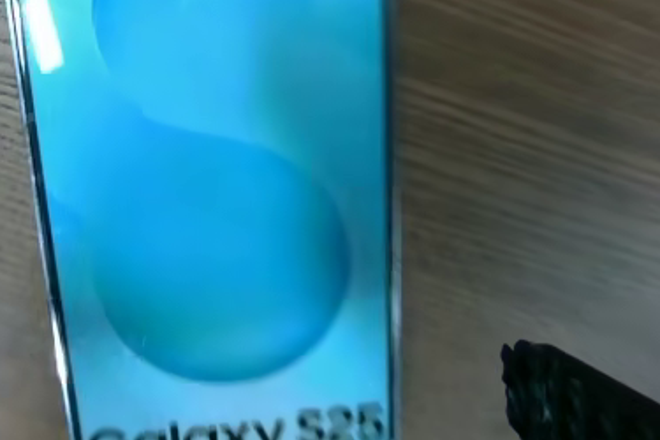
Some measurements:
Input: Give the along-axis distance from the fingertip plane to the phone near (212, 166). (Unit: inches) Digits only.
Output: 1.1
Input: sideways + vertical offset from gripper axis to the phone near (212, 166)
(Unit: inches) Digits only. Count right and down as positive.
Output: [-0.3, -0.9]
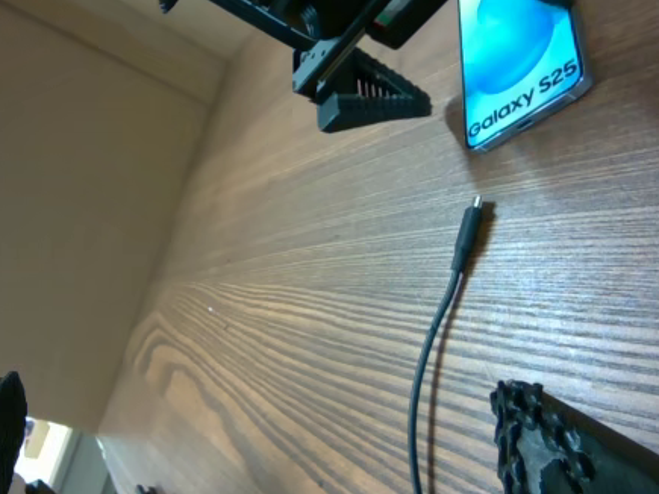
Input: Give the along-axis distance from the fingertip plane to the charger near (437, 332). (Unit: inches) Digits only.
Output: 5.3
